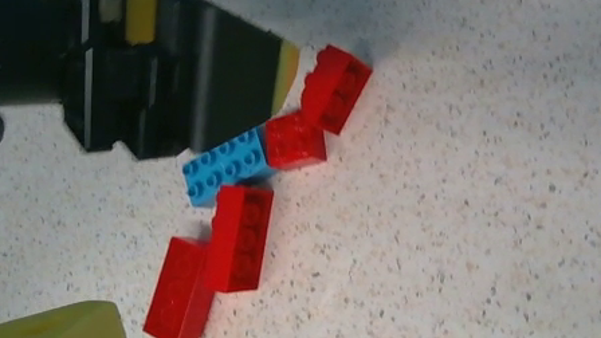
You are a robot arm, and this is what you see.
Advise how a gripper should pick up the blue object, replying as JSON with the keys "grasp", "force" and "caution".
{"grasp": "close the fingers across its two long sides", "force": "light to moderate", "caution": "avoid knocking the neighbouring pieces at either end"}
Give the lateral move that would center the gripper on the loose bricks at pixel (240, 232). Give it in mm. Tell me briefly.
From here, 84 millimeters to the left.
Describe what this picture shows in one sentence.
Several red toy bricks and one blue toy brick lie on a pale speckled surface, with parts of a dark and yellowish gripper reaching in from the left.
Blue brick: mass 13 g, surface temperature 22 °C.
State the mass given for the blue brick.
13 g
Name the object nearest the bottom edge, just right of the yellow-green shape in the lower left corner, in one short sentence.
It is a red toy brick.
